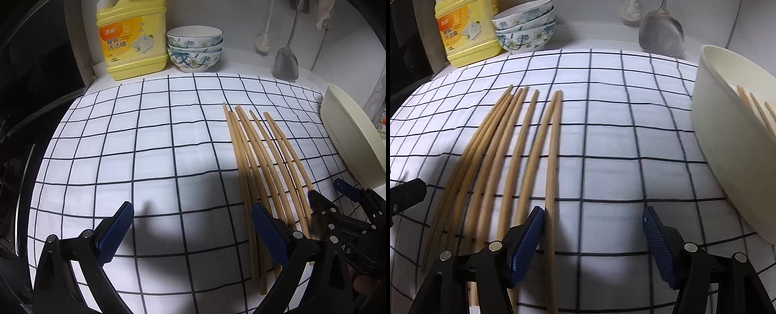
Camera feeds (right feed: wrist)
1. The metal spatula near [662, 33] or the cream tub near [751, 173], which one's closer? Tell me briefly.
The cream tub sits closer.
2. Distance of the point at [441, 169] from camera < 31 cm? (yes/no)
Yes
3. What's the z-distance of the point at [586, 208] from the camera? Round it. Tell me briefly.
Approximately 13 cm.
